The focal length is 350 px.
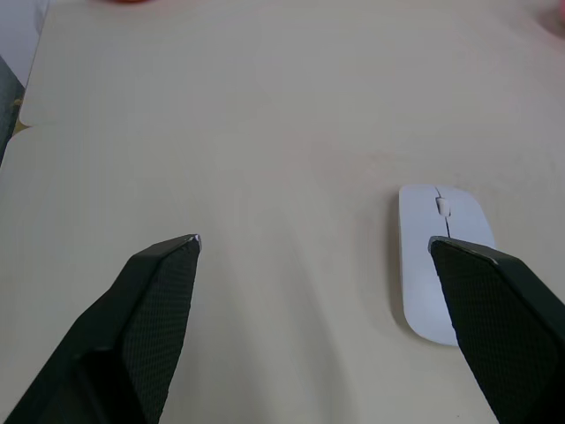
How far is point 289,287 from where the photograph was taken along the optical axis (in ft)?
0.683

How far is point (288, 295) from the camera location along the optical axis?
0.206 meters

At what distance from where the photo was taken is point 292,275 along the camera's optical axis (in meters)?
0.213

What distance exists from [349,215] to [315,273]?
0.165 feet

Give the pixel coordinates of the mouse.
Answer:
(422, 265)

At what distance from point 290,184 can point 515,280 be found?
199 millimetres

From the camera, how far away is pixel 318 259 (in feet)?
0.719

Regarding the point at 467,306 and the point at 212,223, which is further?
the point at 212,223

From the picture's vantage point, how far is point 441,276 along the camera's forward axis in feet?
0.315

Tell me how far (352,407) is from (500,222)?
6.25 inches

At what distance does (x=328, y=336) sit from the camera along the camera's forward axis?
0.623 ft

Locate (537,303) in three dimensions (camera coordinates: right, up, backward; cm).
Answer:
(4.6, -1.7, -6.2)

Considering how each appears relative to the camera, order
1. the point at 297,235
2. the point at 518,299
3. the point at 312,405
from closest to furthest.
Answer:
the point at 518,299 < the point at 312,405 < the point at 297,235

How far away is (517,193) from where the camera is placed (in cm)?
24.8

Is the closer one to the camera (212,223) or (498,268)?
(498,268)

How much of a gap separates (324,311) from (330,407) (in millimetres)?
49

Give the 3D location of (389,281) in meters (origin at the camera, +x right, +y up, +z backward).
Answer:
(0.064, -0.042, -0.207)

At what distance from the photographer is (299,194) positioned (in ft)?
0.830
